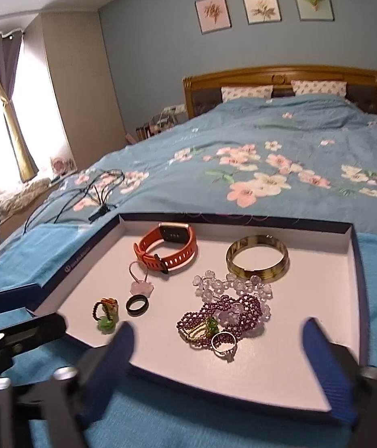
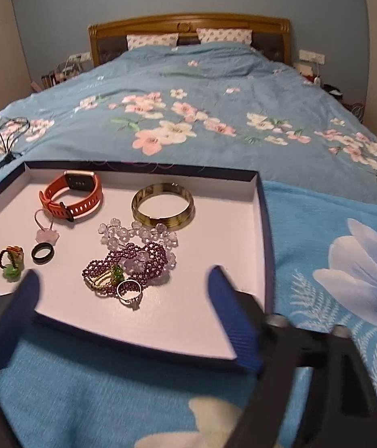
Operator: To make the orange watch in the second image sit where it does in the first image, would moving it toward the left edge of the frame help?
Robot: no
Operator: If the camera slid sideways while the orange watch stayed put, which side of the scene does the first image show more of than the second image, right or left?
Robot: left
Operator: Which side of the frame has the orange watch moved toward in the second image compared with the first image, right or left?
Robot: left
